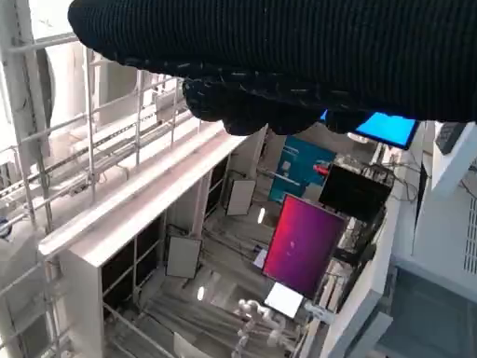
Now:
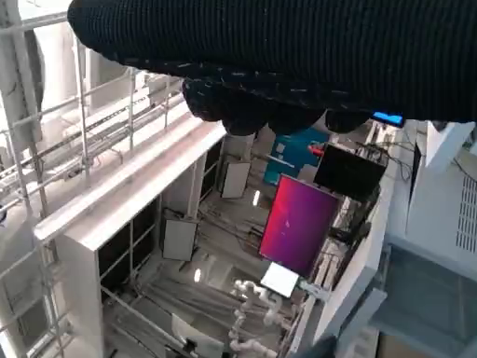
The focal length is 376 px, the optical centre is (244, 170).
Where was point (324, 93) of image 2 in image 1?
on the gripper
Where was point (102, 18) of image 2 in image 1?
on the gripper
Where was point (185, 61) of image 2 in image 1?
on the gripper
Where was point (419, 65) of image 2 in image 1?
on the gripper
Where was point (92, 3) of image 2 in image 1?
on the gripper
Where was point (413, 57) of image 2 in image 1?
on the gripper
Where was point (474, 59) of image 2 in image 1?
on the gripper
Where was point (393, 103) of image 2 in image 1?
on the gripper
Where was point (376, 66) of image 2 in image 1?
on the gripper
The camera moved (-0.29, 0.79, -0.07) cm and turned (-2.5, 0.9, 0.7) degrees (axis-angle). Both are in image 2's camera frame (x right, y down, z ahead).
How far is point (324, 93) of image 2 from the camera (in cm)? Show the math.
Match in image 1: it moves with the camera, so can't triangulate
Estimated depth ~ 6.7 cm
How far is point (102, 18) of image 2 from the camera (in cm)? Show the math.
Match in image 1: it moves with the camera, so can't triangulate
Estimated depth ~ 7.7 cm
